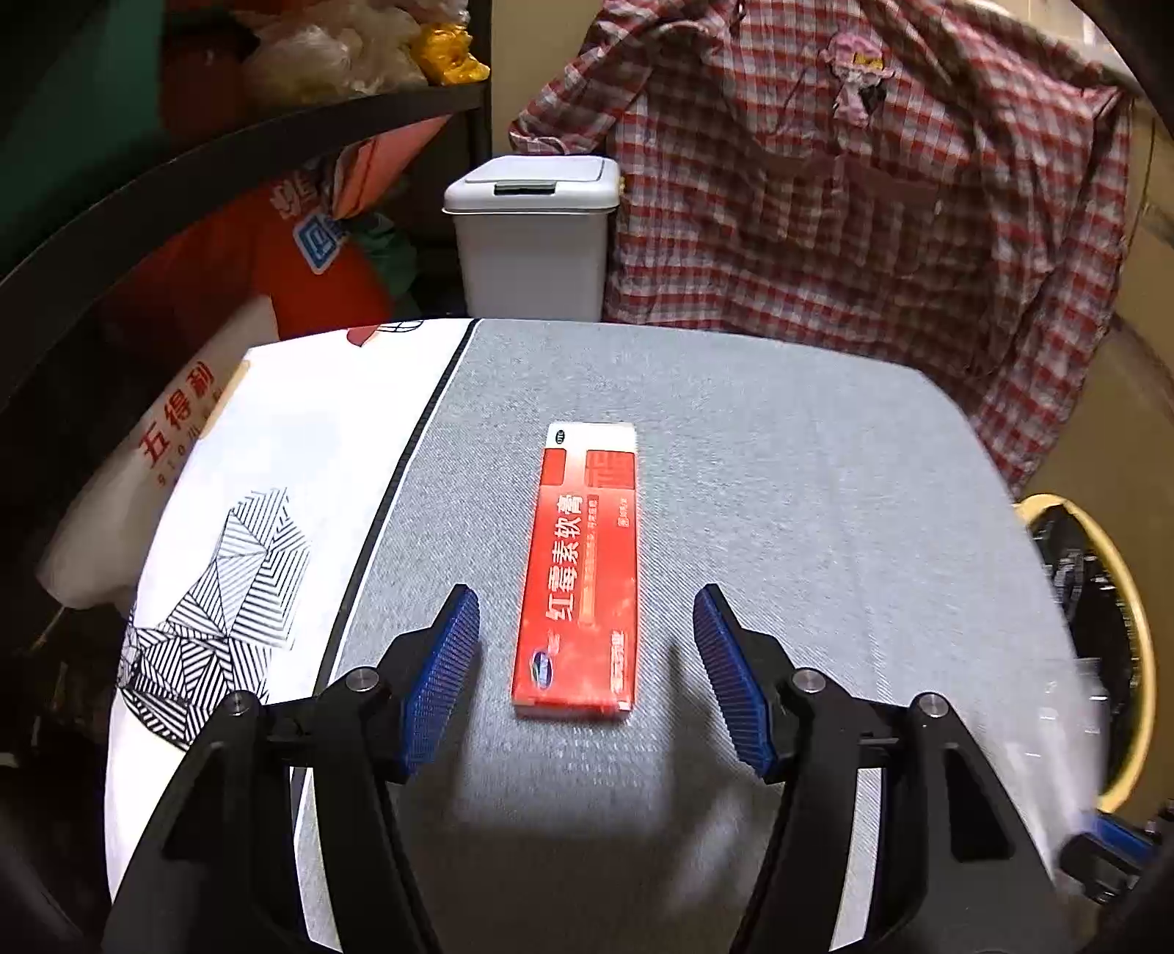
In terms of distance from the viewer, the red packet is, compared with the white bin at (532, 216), closer.
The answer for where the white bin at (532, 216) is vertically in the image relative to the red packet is up.
